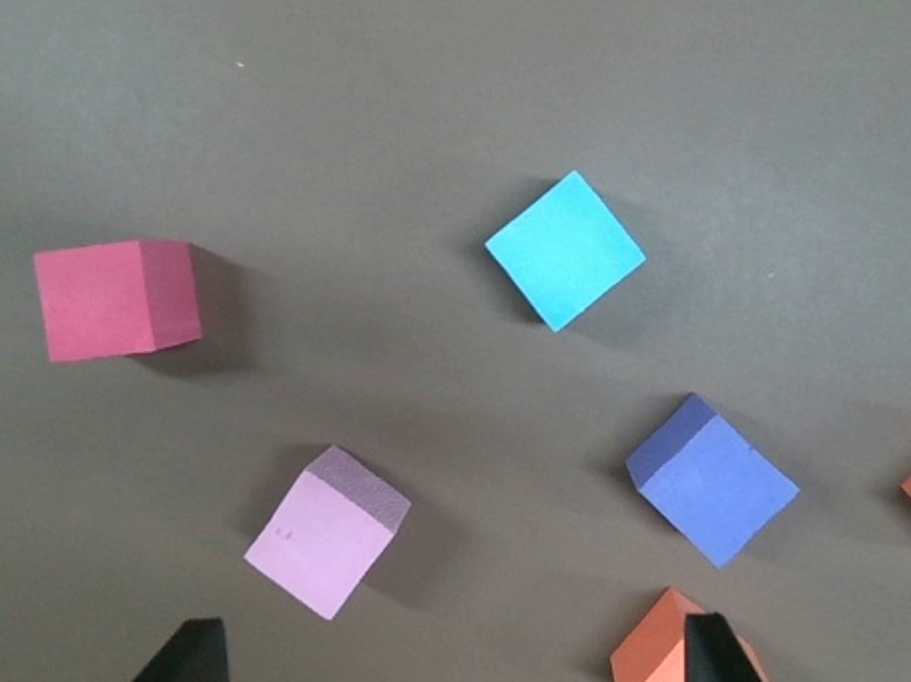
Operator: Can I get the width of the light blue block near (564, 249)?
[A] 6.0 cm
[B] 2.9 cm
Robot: A
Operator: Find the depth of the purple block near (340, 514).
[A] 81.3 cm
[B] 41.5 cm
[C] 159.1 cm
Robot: B
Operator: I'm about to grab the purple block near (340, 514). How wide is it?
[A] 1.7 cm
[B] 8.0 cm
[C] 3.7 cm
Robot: B
